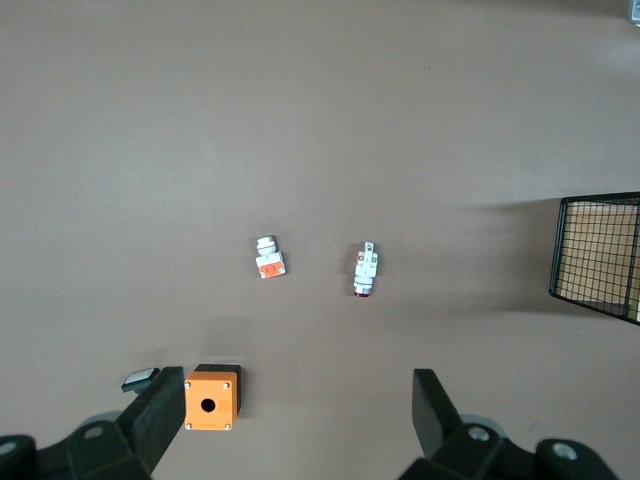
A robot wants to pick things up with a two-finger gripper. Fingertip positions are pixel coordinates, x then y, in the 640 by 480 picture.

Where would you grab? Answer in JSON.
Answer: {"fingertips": [[252, 260], [287, 251]]}

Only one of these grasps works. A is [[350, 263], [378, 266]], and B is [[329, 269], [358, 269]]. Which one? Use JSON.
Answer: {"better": "A", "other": "finger_hits_object"}

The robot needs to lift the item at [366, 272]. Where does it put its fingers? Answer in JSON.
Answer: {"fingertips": [[348, 266], [379, 269]]}

